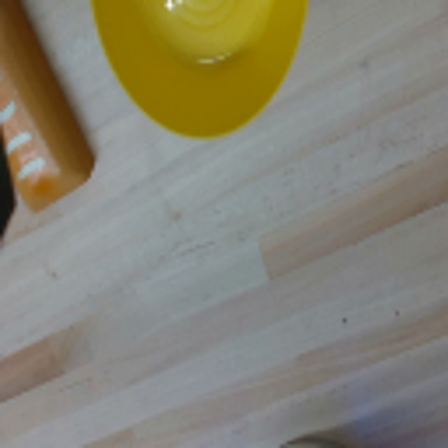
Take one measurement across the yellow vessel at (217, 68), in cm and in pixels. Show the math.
True size ~ 10.3 cm
Endpoints: (113, 68), (288, 68)
Size in the image = 288 - 113 = 175 px
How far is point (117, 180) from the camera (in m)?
0.32
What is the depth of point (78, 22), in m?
0.28
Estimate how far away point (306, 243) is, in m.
0.34
